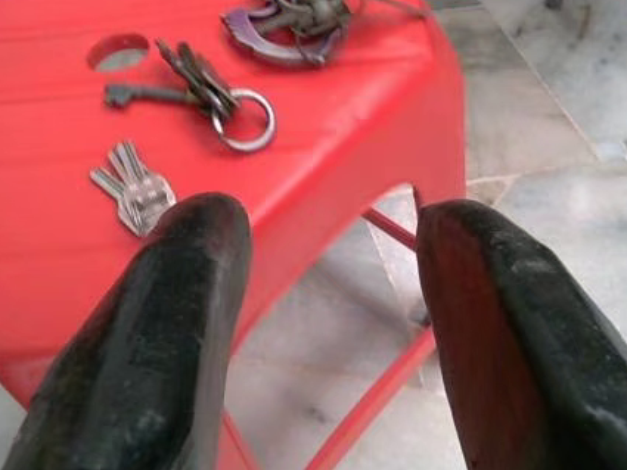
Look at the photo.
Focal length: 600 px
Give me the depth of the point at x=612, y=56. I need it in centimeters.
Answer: approximately 83.7 cm
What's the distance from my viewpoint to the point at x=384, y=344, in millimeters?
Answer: approximately 653 mm
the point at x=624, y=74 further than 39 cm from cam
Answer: yes
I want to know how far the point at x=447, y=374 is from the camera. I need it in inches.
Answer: approximately 3.5 in
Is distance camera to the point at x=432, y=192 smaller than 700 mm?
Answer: yes
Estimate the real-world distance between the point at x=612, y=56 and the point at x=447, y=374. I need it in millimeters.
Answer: approximately 899 mm
